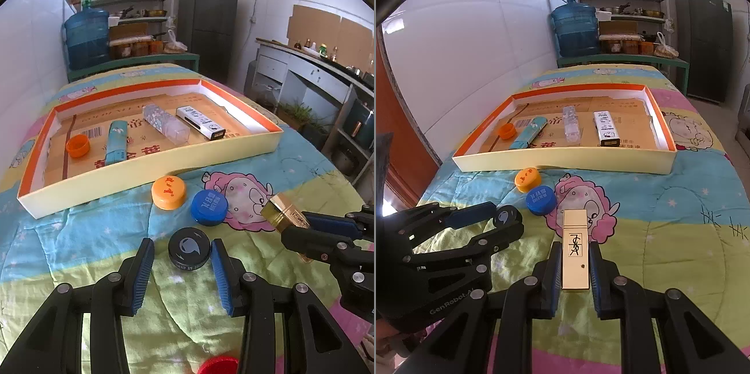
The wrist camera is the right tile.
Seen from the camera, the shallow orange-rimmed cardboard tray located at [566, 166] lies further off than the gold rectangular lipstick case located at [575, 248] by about 3 in.
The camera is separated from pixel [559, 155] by 7 in.
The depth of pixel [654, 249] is 5 in.
